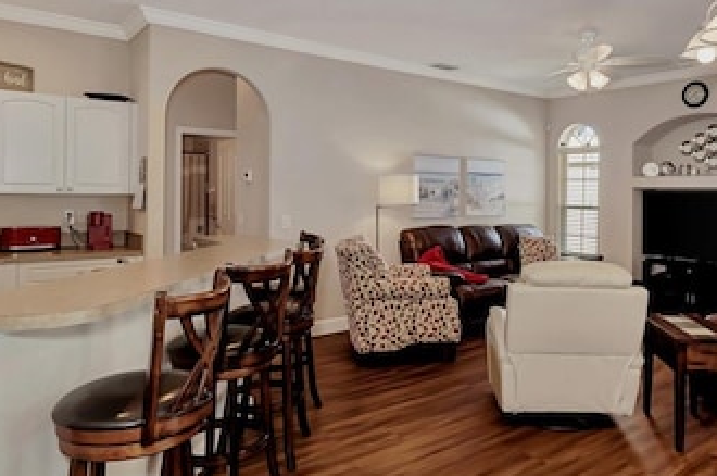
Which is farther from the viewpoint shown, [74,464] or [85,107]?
[85,107]

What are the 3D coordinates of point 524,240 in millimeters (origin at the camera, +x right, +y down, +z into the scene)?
(2067, 13, 6691)

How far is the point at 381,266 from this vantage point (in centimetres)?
493

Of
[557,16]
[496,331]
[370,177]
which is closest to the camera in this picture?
[496,331]

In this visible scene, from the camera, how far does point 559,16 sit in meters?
4.39

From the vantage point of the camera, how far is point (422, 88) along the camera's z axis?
6.54 m

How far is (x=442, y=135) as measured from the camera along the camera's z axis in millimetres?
6736

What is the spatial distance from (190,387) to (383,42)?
4373 millimetres

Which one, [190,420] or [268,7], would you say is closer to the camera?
[190,420]

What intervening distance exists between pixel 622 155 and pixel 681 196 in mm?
885

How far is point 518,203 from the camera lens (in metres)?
7.54

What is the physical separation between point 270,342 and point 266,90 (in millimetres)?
3247

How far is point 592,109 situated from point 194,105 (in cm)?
501

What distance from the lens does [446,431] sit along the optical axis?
354 centimetres

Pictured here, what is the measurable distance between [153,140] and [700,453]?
462 centimetres

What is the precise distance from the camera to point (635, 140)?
6.62 m

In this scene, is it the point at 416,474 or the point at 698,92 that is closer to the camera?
the point at 416,474

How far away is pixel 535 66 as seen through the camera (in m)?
6.16

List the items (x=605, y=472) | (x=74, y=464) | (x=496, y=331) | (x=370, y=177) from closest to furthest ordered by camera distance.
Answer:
(x=74, y=464) → (x=605, y=472) → (x=496, y=331) → (x=370, y=177)

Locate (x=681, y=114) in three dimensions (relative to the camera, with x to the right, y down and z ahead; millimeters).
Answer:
(3854, -1478, 6142)

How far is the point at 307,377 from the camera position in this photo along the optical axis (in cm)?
445

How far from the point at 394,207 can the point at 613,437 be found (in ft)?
11.9

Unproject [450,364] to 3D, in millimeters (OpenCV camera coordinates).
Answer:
(842, 1083, 4940)
